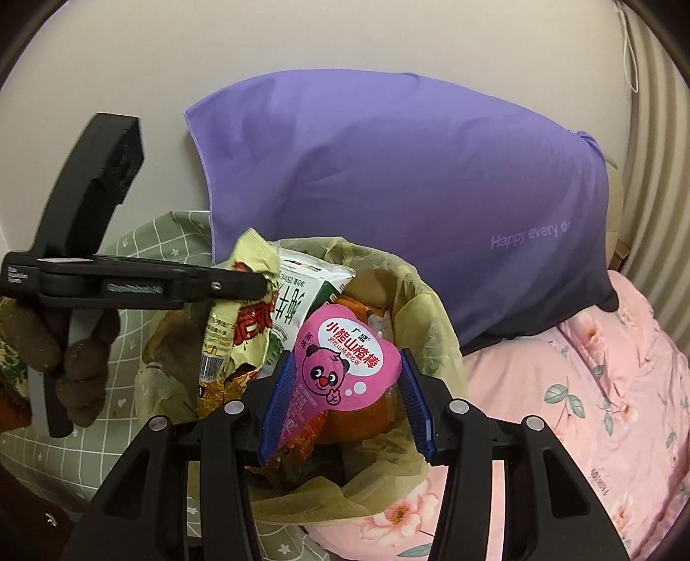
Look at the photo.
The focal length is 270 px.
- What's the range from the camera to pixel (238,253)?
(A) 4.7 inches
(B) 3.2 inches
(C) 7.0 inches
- (C) 7.0 inches
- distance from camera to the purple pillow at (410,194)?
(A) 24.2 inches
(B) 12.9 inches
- (B) 12.9 inches
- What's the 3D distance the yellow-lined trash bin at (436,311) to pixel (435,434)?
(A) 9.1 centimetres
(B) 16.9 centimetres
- (A) 9.1 centimetres
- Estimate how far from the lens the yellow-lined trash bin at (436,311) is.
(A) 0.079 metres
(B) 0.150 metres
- (B) 0.150 metres
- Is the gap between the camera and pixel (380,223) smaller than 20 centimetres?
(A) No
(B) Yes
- (A) No
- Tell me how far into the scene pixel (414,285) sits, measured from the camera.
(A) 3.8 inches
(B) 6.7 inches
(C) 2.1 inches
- (B) 6.7 inches
